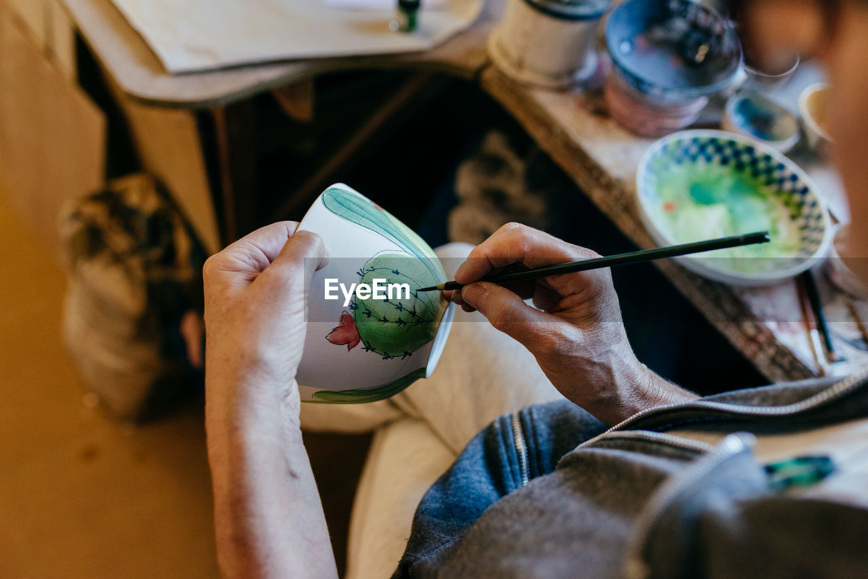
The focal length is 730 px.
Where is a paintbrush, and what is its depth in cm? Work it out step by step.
Position in the image: (616, 260)
Opposite edges: (420, 291), (766, 236)
Size in pixels = √((766 − 420)² + (291 − 236)²) = 350 px
True size ≈ 16.4 cm
Distance = focal length × true size ÷ size in pixels = 730 × 16.4 ÷ 350 = 34.2 cm
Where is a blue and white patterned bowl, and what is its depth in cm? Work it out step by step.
Position in the image: (732, 205)
Opposite edges: (640, 163), (827, 250)
Size in pixels = √((827 − 640)² + (250 − 163)²) = 206 px
True size ≈ 14.4 cm
Distance = focal length × true size ÷ size in pixels = 730 × 14.4 ÷ 206 = 51.0 cm
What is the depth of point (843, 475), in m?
0.265
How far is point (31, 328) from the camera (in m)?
0.764
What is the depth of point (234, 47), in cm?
52.1
